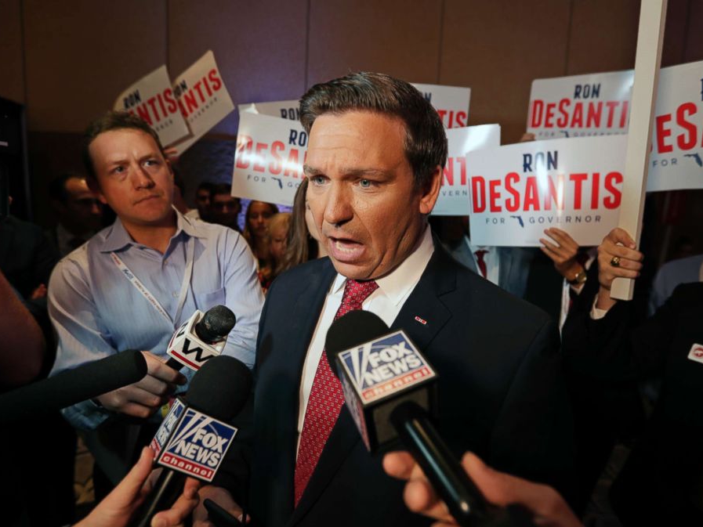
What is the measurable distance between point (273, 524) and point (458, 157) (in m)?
2.01

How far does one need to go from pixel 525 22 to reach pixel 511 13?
20 centimetres

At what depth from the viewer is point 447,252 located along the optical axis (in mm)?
1319

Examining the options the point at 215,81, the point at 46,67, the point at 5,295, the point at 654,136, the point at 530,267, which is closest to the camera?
the point at 5,295

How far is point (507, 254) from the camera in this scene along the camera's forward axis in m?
2.90

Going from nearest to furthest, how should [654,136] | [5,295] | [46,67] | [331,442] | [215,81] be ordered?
[331,442]
[5,295]
[654,136]
[215,81]
[46,67]

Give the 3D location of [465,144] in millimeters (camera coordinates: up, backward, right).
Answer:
(662, -2483, 636)

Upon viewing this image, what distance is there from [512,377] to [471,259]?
186 cm

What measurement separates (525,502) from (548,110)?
3.90m

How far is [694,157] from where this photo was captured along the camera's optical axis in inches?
74.1

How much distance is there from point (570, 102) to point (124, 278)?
3645 mm

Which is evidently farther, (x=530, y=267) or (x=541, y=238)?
(x=530, y=267)

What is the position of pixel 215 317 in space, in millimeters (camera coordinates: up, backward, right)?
(-130, -1089, -326)

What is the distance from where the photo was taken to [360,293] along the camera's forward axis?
47.7 inches

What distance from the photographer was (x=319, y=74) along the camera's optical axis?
5.53 metres

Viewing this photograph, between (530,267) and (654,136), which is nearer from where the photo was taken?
(654,136)

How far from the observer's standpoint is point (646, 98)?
4.36ft

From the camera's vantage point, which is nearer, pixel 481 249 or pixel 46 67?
pixel 481 249

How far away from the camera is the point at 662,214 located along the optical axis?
18.0 feet

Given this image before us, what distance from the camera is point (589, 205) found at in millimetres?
1964

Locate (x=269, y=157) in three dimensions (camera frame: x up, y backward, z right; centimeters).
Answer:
(72, -308, -56)

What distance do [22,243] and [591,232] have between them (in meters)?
2.80

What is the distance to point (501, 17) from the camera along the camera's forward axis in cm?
544
